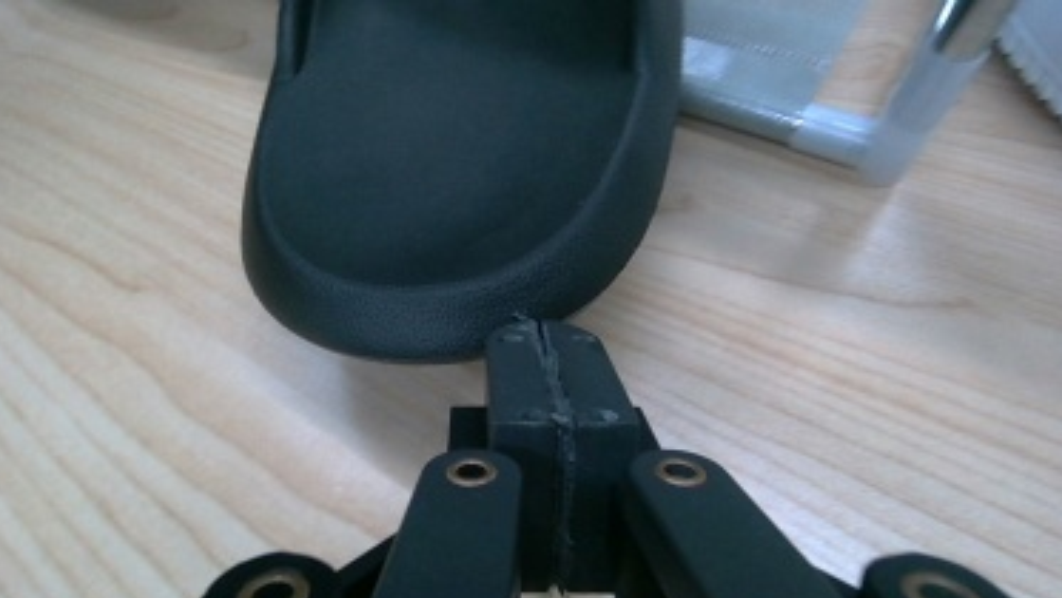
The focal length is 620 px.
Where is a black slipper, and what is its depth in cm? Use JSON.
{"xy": [465, 126], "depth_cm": 11.9}
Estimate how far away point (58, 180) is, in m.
0.200
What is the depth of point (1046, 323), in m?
0.132
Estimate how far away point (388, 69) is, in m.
0.132
